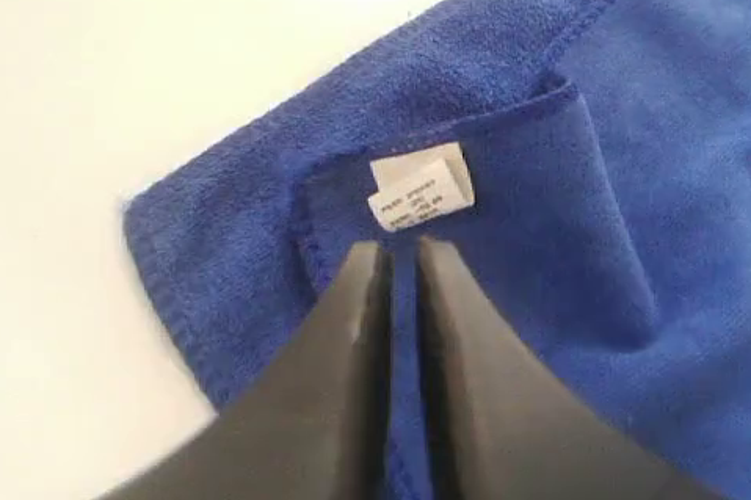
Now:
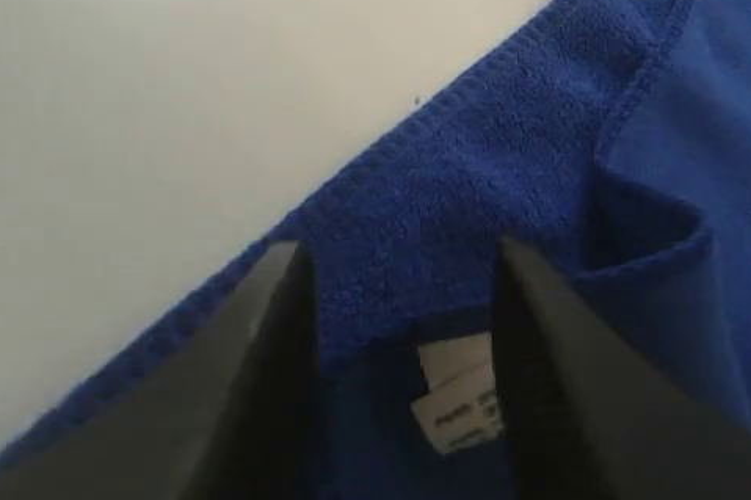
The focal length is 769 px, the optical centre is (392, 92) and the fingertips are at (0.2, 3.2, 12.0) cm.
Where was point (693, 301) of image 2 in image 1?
[560, 136]
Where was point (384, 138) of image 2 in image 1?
[381, 39]
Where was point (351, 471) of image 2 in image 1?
[328, 234]
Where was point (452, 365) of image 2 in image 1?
[393, 175]
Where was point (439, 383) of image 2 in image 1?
[384, 185]
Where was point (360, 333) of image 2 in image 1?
[331, 151]
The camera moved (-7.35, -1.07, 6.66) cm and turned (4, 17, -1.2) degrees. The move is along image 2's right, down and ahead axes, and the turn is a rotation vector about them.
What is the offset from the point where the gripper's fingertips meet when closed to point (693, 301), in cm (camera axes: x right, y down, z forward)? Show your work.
Match in image 1: (560, 136)
Lens distortion: small
Without the rotation = (560, 136) rotated by (-4, -17, 1.2) degrees = (328, 190)
Parallax in x = 328 - 693 = -365 px
Pixels from centre = 328 - 392 = -64 px
Depth = (focal length × move right - pixels from centre × move ahead) / parallax = (769 × (-7.35) - (-64) × 6.66) / (-365) = (-5652.15 - (-426.24)) / (-365) = -5225.91 / (-365) = 14.3 cm
Right of the camera = (x - centre x) × depth / focal length = (693 - 392) × 14.3 / 769 = 5.6 cm
Down from the camera = (y - centre y) × depth / focal length = (301 - 92) × 14.3 / 769 = 3.9 cm
From the fingertips = (right, down, depth) - fingertips = (5.6, 3.9, 14.3) - (0.2, 3.2, 12.0) = (5.4, 0.7, 2.3) cm
Between the fingers? no
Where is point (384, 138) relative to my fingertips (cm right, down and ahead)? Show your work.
Match in image 1: (381, 39)
Lens distortion: small
Without the rotation = (381, 39) rotated by (-4, -17, 1.2) degrees = (146, 89)
Parallax in x = 146 - 384 = -238 px
Pixels from centre = 146 - 392 = -246 px
Depth = (focal length × move right - pixels from centre × move ahead) / parallax = (769 × (-7.35) - (-246) × 6.66) / (-238) = (-5652.15 - (-1638.36)) / (-238) = -4013.79 / (-238) = 16.9 cm
Right of the camera = (x - centre x) × depth / focal length = (384 - 392) × 16.9 / 769 = -0.2 cm
Down from the camera = (y - centre y) × depth / focal length = (138 - 92) × 16.9 / 769 = 1.0 cm
From the fingertips = (right, down, depth) - fingertips = (-0.2, 1.0, 16.9) - (0.2, 3.2, 12.0) = (-0.4, -2.2, 4.9) cm
Between the fingers? no
